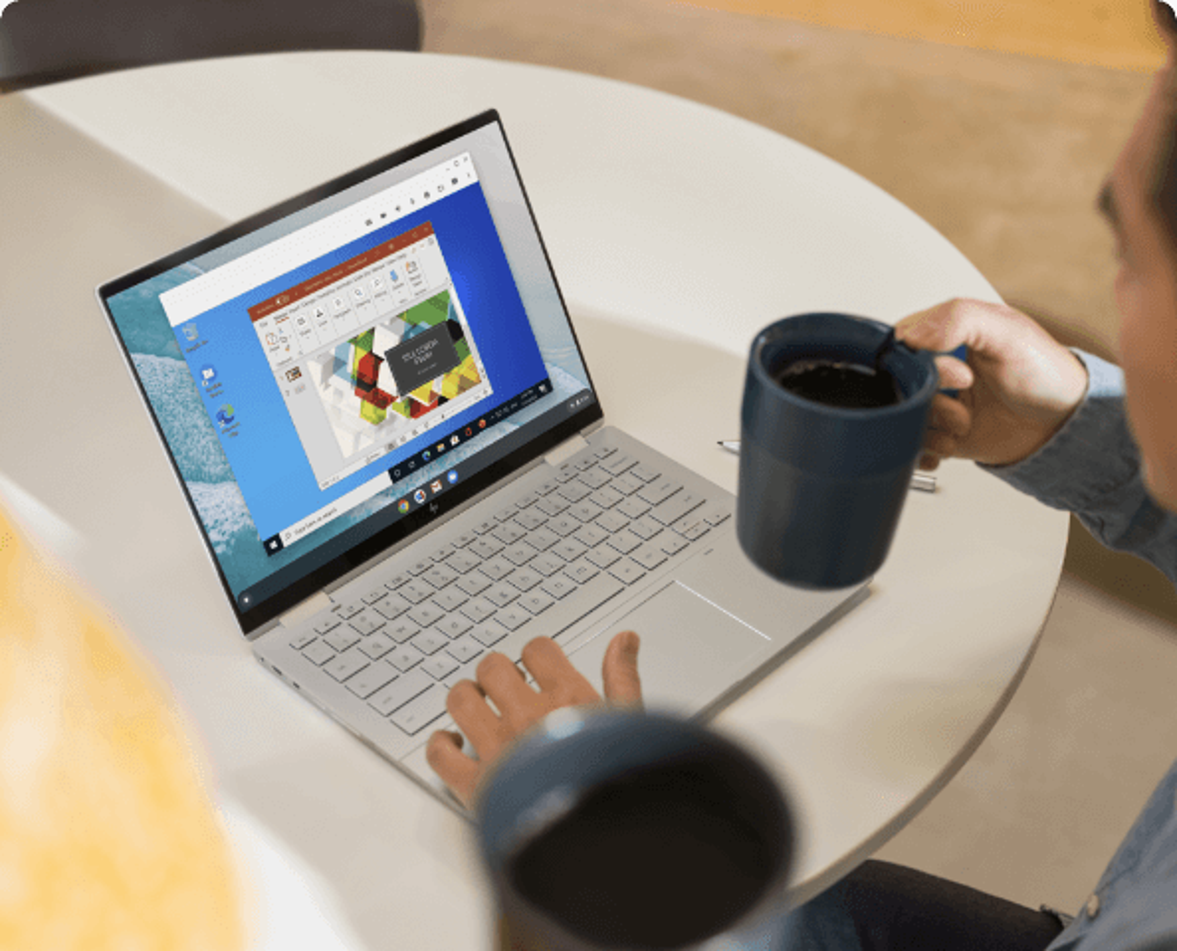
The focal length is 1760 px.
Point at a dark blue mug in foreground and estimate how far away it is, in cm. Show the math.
Pixel: (827, 454)
Edge pixels: (805, 587), (849, 316)
Apparent size = sqrt((849 - 805)^2 + (587 - 316)^2) = 275 px
True size: about 11.8 cm
Depth = focal length * true size / apparent size = 1760 * 11.8 / 275 = 75.5 cm
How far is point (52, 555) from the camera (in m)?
0.950
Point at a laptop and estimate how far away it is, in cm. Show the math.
Pixel: (430, 456)
Edge pixels: (187, 248), (722, 706)
Apparent size = sqrt((722 - 187)^2 + (706 - 248)^2) = 704 px
True size: about 36.9 cm
Depth = focal length * true size / apparent size = 1760 * 36.9 / 704 = 92.2 cm
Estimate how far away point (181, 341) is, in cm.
87.3
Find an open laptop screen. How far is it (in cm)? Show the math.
Pixel: (353, 361)
Edge pixels: (191, 500), (532, 214)
Apparent size = sqrt((532 - 191)^2 + (500 - 214)^2) = 445 px
True size: about 23.3 cm
Depth = focal length * true size / apparent size = 1760 * 23.3 / 445 = 92.2 cm
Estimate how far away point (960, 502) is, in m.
0.996
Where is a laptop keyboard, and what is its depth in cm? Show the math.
Pixel: (508, 583)
Edge pixels: (337, 678), (682, 488)
Apparent size = sqrt((682 - 337)^2 + (678 - 488)^2) = 394 px
True size: about 20.7 cm
Depth = focal length * true size / apparent size = 1760 * 20.7 / 394 = 92.5 cm
